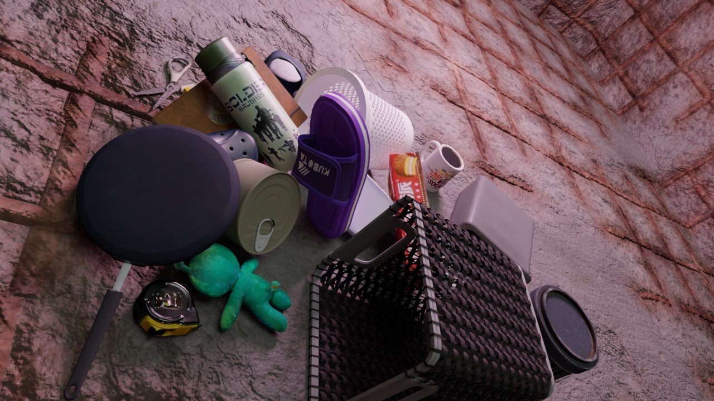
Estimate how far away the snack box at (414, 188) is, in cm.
95.3
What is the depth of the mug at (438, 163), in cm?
119.6
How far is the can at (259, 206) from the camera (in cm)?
75.5
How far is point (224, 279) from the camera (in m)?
0.675
